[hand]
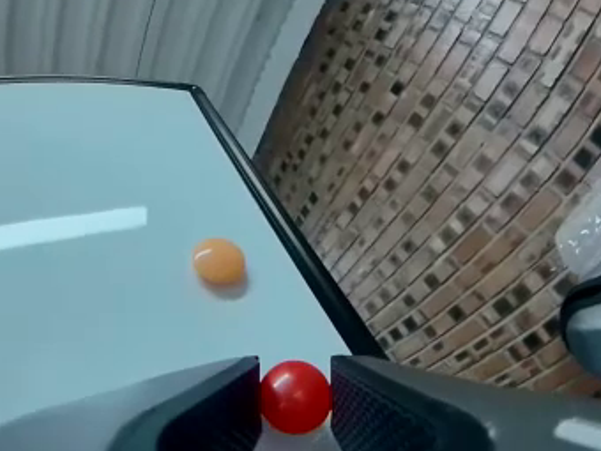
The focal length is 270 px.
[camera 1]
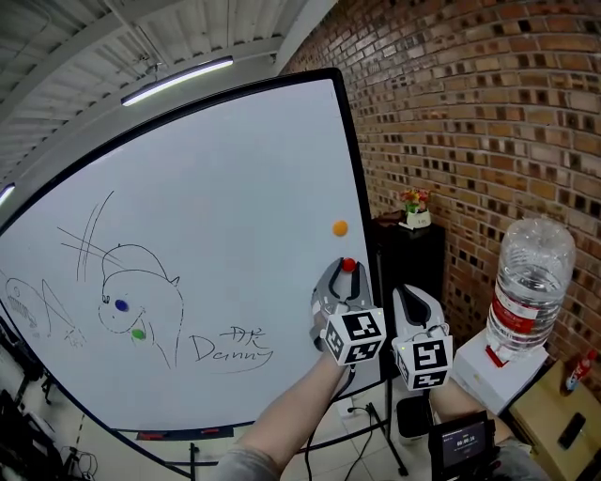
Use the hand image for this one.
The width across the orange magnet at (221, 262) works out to 0.028 m.
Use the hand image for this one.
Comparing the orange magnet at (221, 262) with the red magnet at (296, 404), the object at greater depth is the orange magnet.
